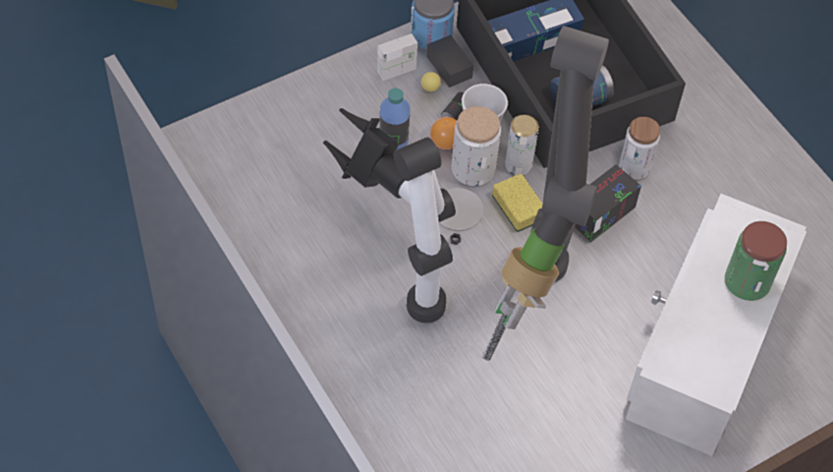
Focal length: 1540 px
The range offset of the ball located at column 430, row 82 beyond the jar located at column 755, row 261 is 51 cm.
Between the sponge located at column 517, row 202 and the spot at pixel column 180, row 339, the lens is nearest to the sponge located at column 517, row 202.
Relative to the camera, the spot at pixel column 34, row 222 is deeper than the box located at column 535, row 27 by 68 cm.
In the depth comparison of the spot at pixel column 693, row 386 and the spot at pixel column 549, row 83, the closer one is the spot at pixel column 693, row 386.
The distance from the sponge located at column 517, row 202 to the box located at column 535, row 27 is 41 cm.
The depth of the spot at pixel column 508, row 36 is 312 cm.
The camera's distance to the spot at pixel column 619, row 284 comes out to 289 cm.
From the ball located at column 430, row 82 to the jar located at column 755, row 261 it is 82 cm.
